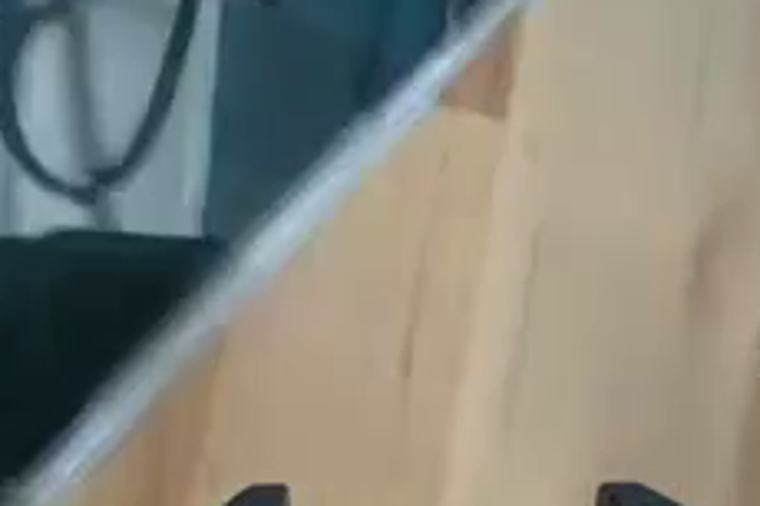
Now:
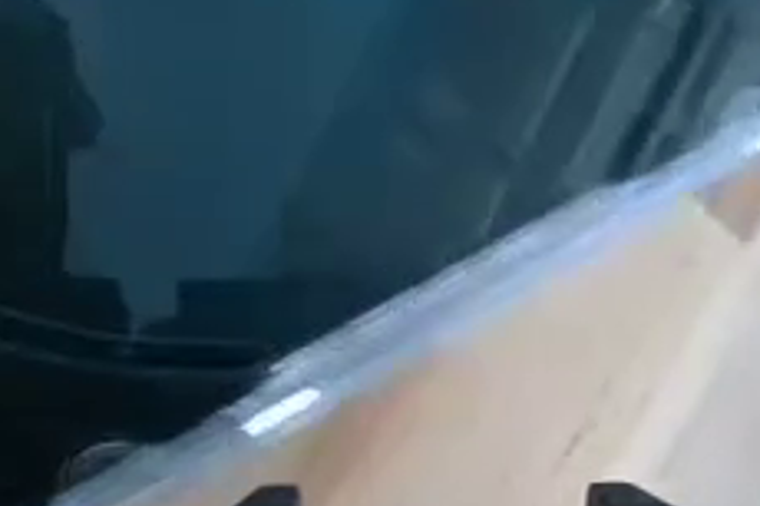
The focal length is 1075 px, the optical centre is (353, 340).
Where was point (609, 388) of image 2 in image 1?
[423, 295]
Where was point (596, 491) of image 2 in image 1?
on the gripper
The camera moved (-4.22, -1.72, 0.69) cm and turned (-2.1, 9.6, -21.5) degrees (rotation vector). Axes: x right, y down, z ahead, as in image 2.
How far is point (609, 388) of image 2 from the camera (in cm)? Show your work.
Same point in image 1: (423, 295)
Lens distortion: small
With the camera's turn undone = (423, 295) rotated by (2.1, -9.6, 21.5) degrees = (266, 252)
Parallax in x = 266 - 609 = -343 px
Pixels from centre = 266 - 353 = -87 px
Depth = (focal length × move right - pixels from centre × move ahead) / parallax = (1075 × (-4.22) - (-87) × 0.69) / (-343) = (-4536.5 - (-60.03)) / (-343) = -4476.47 / (-343) = 13.1 cm
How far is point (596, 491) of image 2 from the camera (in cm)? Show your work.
Same point in image 1: it moves with the camera, so can't triangulate
Depth ≈ 10.4 cm
